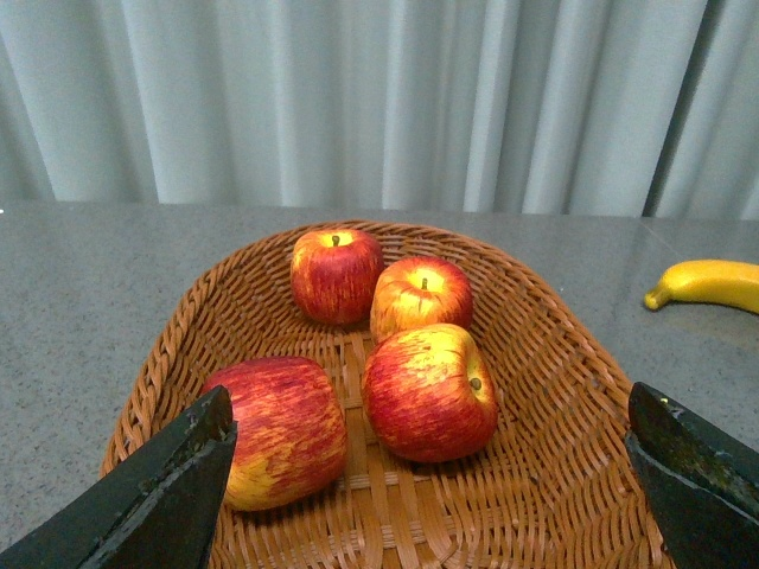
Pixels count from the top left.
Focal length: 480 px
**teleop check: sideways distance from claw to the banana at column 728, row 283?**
Right by 11.8 inches.

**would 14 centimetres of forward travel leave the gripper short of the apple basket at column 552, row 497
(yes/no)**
No.

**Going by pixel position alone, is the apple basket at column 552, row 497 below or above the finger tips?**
Below.

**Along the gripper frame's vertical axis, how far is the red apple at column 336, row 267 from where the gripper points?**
Down by 2.9 inches.

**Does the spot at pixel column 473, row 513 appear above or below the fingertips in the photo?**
Below.

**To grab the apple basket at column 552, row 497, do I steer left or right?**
Right.

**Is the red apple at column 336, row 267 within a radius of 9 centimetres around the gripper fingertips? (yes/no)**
No.

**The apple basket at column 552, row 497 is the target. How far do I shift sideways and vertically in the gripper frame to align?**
Right by 3.0 inches / down by 5.2 inches.

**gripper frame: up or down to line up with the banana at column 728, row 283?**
Down.

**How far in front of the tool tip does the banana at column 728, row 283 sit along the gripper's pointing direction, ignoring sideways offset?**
Roughly 11.2 inches.

